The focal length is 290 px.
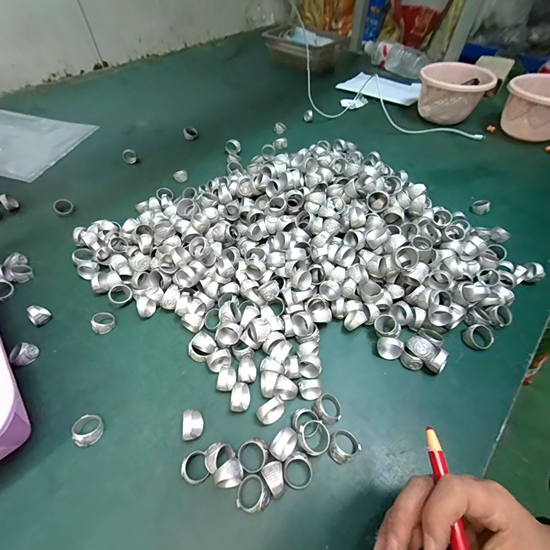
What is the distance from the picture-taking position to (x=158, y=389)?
0.988 ft

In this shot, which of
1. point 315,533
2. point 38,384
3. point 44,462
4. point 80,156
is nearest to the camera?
point 315,533

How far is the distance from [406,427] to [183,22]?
2.224 metres

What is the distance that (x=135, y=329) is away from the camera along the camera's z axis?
13.45 inches

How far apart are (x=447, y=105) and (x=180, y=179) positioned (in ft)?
1.937

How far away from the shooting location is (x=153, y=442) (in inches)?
10.69

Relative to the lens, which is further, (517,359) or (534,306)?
(534,306)

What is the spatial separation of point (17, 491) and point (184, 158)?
52.5 cm

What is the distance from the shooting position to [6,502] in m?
0.248

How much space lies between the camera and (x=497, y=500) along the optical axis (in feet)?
0.540

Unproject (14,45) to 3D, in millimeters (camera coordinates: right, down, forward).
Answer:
(-1169, -1028, 1289)

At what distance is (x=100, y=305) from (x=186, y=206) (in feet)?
0.559

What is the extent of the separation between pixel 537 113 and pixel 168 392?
823 millimetres

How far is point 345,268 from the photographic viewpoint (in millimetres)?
347

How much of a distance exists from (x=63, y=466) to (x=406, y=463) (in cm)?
31.2

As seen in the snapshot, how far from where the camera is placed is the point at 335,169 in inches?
16.59

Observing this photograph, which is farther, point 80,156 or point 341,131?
point 341,131

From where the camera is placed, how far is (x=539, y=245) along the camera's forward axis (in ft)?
1.421

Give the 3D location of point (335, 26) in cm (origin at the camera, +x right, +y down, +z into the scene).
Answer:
(39.9, -164.6, 190.5)

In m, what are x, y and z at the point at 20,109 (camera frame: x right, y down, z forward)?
(-0.624, -0.405, 0.705)

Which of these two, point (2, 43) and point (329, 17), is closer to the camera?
point (2, 43)

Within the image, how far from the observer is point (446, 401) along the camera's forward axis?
0.294 meters

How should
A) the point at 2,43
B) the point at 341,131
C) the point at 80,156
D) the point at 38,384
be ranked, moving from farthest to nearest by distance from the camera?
the point at 2,43 > the point at 341,131 > the point at 80,156 > the point at 38,384
